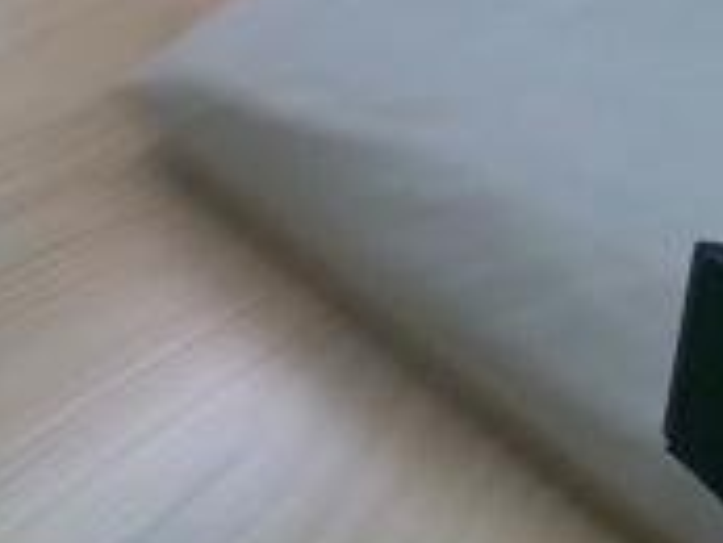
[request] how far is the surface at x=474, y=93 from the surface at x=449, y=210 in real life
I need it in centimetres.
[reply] 3.0
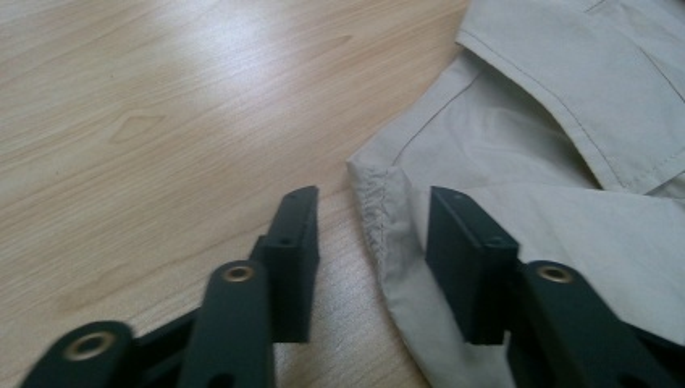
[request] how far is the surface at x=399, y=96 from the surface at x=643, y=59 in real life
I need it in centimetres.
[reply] 8.6
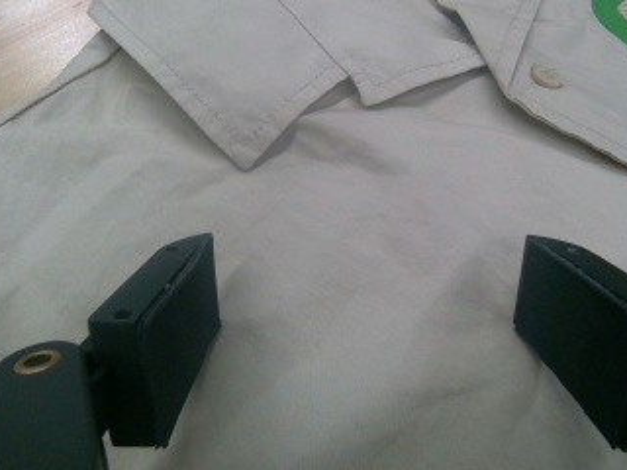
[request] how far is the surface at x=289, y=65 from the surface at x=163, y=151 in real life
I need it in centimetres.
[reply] 4.4
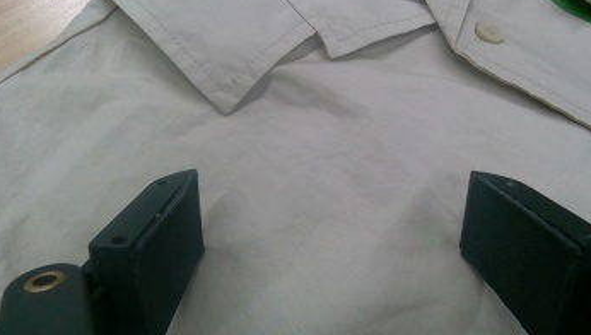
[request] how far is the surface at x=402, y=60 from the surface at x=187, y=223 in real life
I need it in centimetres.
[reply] 9.1
